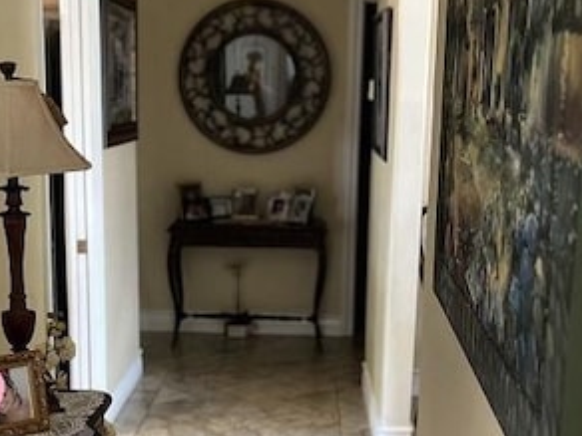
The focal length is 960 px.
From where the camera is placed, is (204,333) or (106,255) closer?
(106,255)

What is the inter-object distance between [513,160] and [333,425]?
3106mm

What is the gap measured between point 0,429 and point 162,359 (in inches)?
130

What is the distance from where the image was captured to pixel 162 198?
232 inches

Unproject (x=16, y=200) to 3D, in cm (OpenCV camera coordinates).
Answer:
(-64, -4, 223)

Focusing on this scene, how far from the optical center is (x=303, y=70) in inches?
225

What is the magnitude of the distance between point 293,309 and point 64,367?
139 inches

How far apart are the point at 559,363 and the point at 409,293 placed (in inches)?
109

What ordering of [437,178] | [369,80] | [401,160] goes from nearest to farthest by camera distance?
1. [437,178]
2. [401,160]
3. [369,80]

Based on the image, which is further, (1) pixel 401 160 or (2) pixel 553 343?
(1) pixel 401 160

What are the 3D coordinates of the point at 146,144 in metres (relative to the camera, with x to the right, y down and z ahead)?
(-0.89, -0.45, 5.87)

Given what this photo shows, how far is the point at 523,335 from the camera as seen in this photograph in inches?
52.6

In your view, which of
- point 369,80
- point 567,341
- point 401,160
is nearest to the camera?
point 567,341

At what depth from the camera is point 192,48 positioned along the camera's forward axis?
5743mm

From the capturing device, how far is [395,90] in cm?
383

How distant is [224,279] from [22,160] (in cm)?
399

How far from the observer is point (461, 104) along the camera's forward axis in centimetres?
196

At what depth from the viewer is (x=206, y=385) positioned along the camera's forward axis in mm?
4890

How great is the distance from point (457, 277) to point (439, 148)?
483mm

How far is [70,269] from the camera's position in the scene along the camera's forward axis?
3.93 metres

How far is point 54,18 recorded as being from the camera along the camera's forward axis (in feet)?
12.6

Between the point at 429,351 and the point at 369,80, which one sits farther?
the point at 369,80

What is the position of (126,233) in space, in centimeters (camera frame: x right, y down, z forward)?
(-78, 8, 454)
